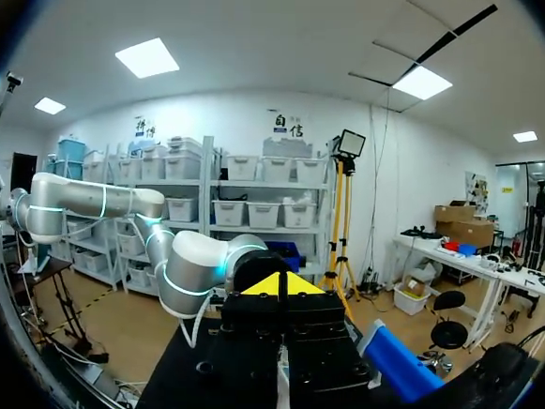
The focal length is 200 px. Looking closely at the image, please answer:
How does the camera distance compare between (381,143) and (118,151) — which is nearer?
(118,151)

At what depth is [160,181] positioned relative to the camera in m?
1.750

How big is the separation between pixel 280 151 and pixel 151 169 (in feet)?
4.888

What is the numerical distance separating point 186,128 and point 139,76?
982 millimetres

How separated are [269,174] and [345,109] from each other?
59.47 inches

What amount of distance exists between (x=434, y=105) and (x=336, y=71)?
5.347 ft

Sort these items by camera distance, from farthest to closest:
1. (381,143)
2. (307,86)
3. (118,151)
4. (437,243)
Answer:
(381,143), (307,86), (118,151), (437,243)

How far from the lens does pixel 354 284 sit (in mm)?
2044

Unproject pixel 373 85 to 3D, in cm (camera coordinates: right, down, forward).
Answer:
(121.4, -145.6, 186.6)

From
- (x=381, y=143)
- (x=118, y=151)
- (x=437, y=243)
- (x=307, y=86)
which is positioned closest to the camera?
(x=437, y=243)

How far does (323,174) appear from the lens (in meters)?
1.796

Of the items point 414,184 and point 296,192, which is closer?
point 296,192

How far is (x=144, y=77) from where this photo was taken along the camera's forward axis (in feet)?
5.462

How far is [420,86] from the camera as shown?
153.9cm

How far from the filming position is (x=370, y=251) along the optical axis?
7.887ft

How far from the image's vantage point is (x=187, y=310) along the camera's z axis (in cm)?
30.7

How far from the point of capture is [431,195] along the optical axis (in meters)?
2.452

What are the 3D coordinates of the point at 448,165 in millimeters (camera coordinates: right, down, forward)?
(3154, -700, 2450)

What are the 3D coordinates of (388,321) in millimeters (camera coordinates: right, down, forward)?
(1189, 1232, 1534)

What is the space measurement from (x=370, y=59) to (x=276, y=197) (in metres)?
1.834

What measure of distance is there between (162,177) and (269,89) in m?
1.701

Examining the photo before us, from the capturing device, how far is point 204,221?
1796mm

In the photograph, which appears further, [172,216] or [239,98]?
[239,98]
